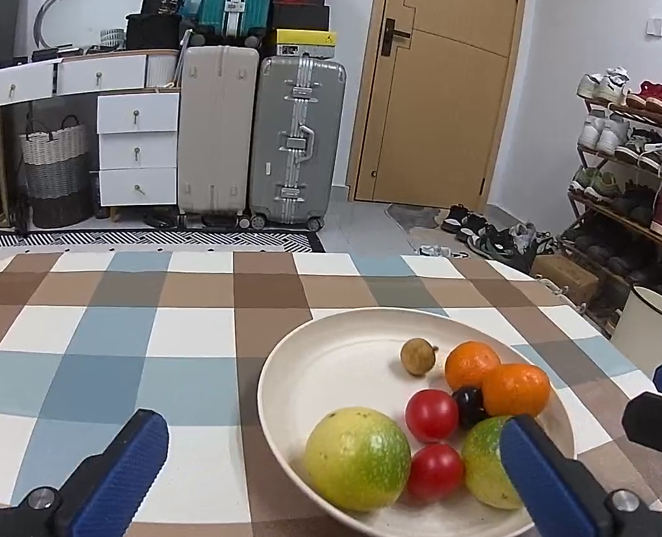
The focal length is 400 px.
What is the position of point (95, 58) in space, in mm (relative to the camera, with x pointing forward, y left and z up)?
(1642, 1244, 1145)

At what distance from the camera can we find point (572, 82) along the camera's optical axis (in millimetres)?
2180

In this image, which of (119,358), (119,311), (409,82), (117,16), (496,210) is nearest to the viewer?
(119,358)

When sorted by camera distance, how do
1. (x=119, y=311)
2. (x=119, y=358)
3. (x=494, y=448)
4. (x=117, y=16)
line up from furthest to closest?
(x=117, y=16)
(x=119, y=311)
(x=119, y=358)
(x=494, y=448)

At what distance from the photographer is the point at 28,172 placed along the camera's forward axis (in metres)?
1.821

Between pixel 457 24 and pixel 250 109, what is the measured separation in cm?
173.3

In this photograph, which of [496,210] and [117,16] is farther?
[496,210]

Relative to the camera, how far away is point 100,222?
6.840 ft

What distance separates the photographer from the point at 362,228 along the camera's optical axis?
2501 millimetres

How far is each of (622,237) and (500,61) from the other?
164.8 cm

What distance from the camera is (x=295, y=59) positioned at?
1.826m

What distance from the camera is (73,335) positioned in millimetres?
344

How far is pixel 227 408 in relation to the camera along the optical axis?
1.001 ft

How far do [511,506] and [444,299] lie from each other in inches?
13.52

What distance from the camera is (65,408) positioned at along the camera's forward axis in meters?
0.260

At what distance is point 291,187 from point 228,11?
1.049 metres

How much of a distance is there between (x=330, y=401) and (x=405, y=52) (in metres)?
2.765

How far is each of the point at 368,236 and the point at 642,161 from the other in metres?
1.624

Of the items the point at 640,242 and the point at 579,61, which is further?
the point at 579,61

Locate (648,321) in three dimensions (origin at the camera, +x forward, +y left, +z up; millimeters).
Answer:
(1203, -1256, -182)

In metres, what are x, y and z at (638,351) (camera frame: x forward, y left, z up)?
(1.251, -1.260, -0.314)

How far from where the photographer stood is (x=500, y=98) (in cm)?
273.4

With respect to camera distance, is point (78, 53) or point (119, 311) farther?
point (78, 53)
